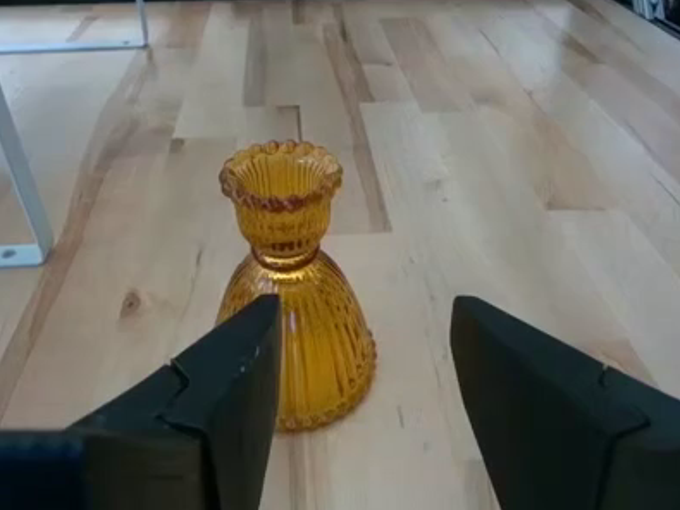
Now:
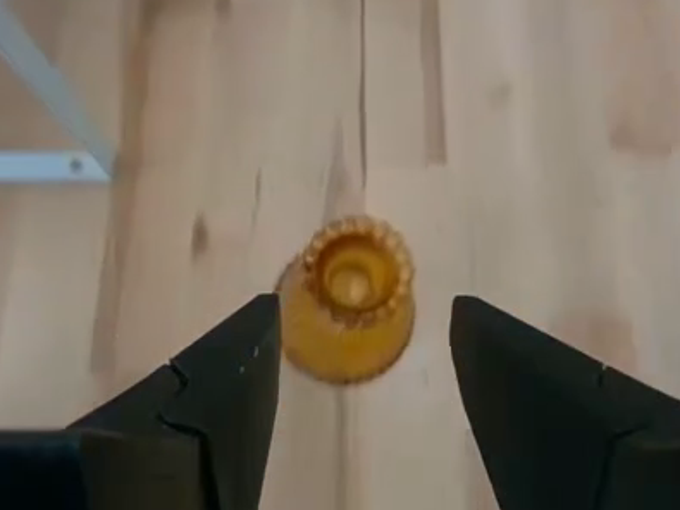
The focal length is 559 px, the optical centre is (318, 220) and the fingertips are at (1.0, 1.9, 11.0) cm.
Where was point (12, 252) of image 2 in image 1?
out of view
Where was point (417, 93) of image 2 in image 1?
[356, 189]
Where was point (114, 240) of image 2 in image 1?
[33, 310]
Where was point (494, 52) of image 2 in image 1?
[422, 162]
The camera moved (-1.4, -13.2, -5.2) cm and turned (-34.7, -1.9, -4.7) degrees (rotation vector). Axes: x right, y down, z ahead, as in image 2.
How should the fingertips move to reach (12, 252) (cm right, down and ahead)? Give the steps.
Same point in image 1: out of view, so can't triangulate
Depth ≈ 28.2 cm
Right of the camera = (x − centre x) × depth ÷ focal length = (12 − 318) × 28.2 ÷ 559 = -15.4 cm
Down from the camera = (y − centre y) × depth ÷ focal length = (252 − 220) × 28.2 ÷ 559 = 1.6 cm
From the fingertips = (right, down, depth) − fingertips = (-15.4, 1.6, 28.2) − (1.0, 1.9, 11.0) = (-16.4, -0.3, 17.2) cm
Between the fingers? no
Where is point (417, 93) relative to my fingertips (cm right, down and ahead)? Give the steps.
Same point in image 1: (356, 189)
Lens distortion: small
Corrected for the turn = (356, 189) rotated by (34.7, 1.9, 4.7) degrees = (408, -210)
Shift in y = -210 − 93 = -303 px
Pixels from centre = -210 − 220 = -430 px
Depth = (focal length × move down − pixels from centre × move ahead) ÷ shift = (559 × (-13.2) − (-430) × (-5.2)) ÷ (-303) = (-7378.8 − 2236) ÷ (-303) = -9614.8 ÷ (-303) = 31.7 cm
Right of the camera = (x − centre x) × depth ÷ focal length = (417 − 318) × 31.7 ÷ 559 = 5.6 cm
Down from the camera = (y − centre y) × depth ÷ focal length = (93 − 220) × 31.7 ÷ 559 = -7.2 cm
From the fingertips = (right, down, depth) − fingertips = (5.6, -7.2, 31.7) − (1.0, 1.9, 11.0) = (4.6, -9.1, 20.7) cm
Between the fingers? no
